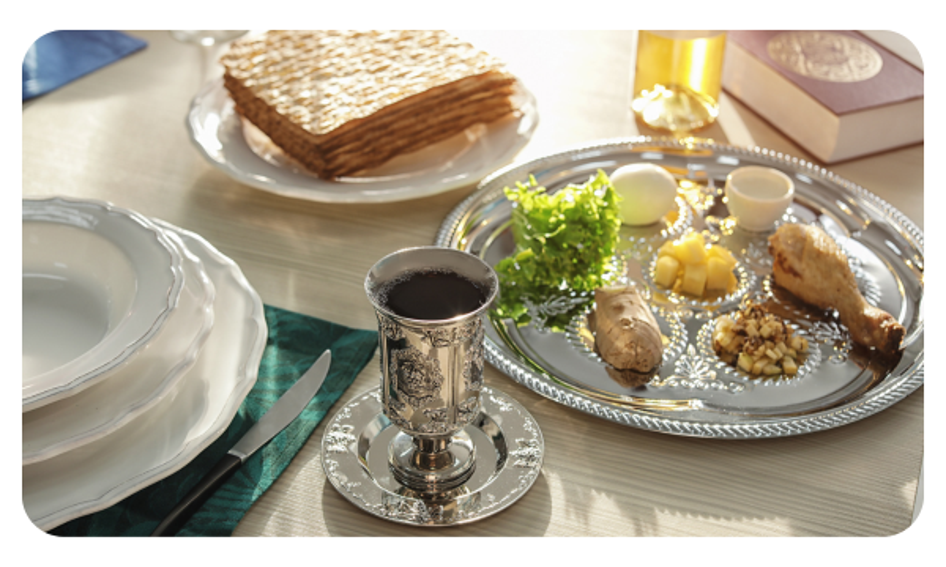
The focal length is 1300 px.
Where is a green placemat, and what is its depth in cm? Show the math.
Location: (268, 460)
Endpoints: (51, 533), (376, 331)
Size in the image = sqrt((376 - 51)^2 + (533 - 331)^2) = 383 px
Physical size ≈ 21.3 cm
Distance from the camera = focal length * physical size / size in the image = 1300 * 21.3 / 383 = 72.3 cm
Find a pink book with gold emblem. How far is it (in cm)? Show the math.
Location: (826, 90)
Endpoints: (726, 59), (921, 118)
Size in the image = sqrt((921 - 726)^2 + (118 - 59)^2) = 204 px
Physical size ≈ 15.8 cm
Distance from the camera = focal length * physical size / size in the image = 1300 * 15.8 / 204 = 100.7 cm
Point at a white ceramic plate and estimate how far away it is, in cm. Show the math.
Location: (364, 186)
Endpoints: (201, 151), (513, 158)
Size in the image = sqrt((513 - 201)^2 + (158 - 151)^2) = 312 px
Physical size ≈ 23.0 cm
Distance from the camera = focal length * physical size / size in the image = 1300 * 23.0 / 312 = 95.8 cm
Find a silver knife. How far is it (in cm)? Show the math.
Location: (249, 444)
Endpoints: (153, 536), (330, 352)
Size in the image = sqrt((330 - 153)^2 + (536 - 352)^2) = 255 px
Physical size ≈ 13.9 cm
Distance from the camera = focal length * physical size / size in the image = 1300 * 13.9 / 255 = 70.9 cm
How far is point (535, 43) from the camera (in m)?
1.21
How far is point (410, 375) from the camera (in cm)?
65.8
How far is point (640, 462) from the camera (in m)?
0.71
